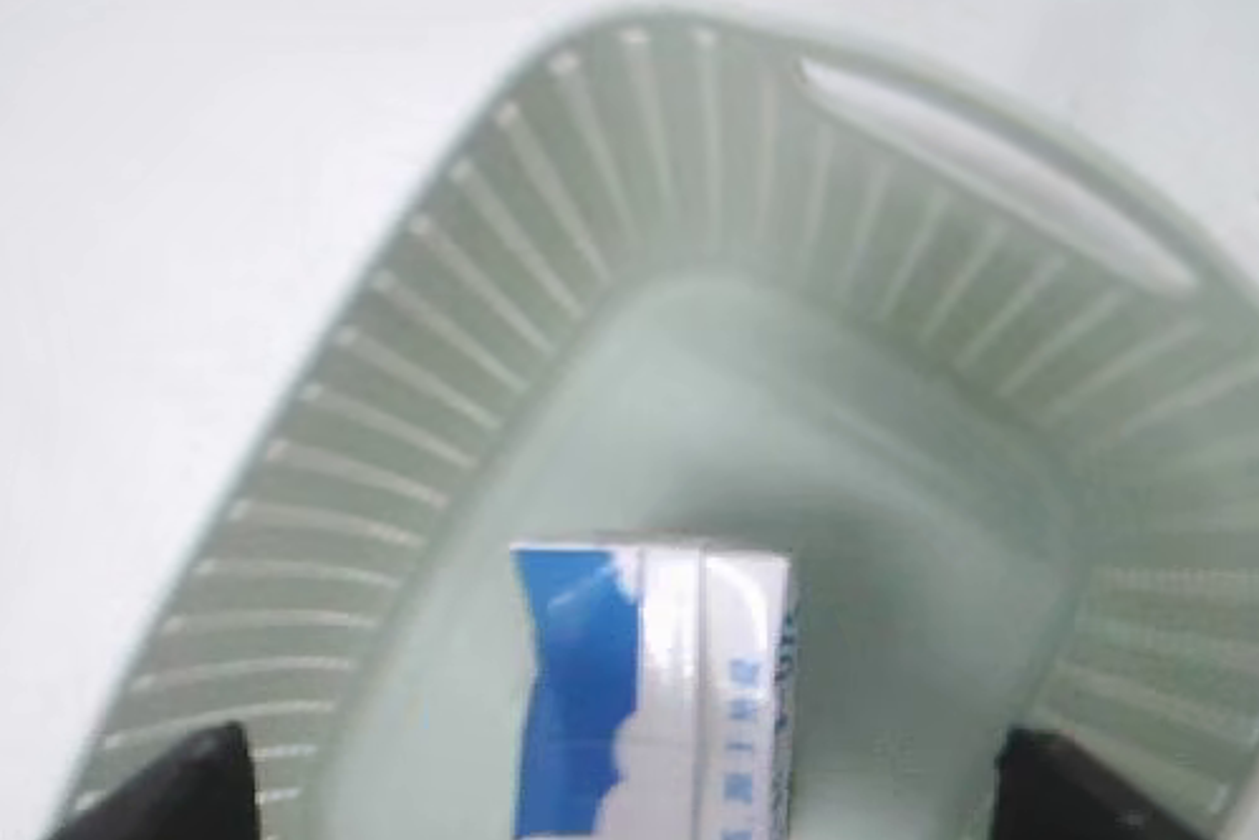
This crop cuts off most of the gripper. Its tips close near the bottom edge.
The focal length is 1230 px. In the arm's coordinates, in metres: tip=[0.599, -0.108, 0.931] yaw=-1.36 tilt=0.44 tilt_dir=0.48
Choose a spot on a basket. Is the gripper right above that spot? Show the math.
Basket: at (727, 281)
Where the gripper would land: (692, 689)
Offset right in the image: about 0.007 m
Offset up in the image: about 0.089 m
Image right, in the arm's axes = (cos(yaw), sin(yaw)) = (cos(-1.36), sin(-1.36)) = (0.209, -0.978)
Image up, in the arm's axes = (-sin(yaw), cos(yaw)) = (0.978, 0.209)
Move = offset right * image right + offset up * image up = 0.007 * (0.209, -0.978) + 0.089 * (0.978, 0.209) = (0.089, 0.012) m
Target = tip + move = (0.599, -0.108) + (0.089, 0.012) = (0.688, -0.096) m
Distance to move = sqrt(0.089^2 + 0.012^2) = 0.090 m
Lined up (within 0.02 m)? 0.090 >= 0.02, so no
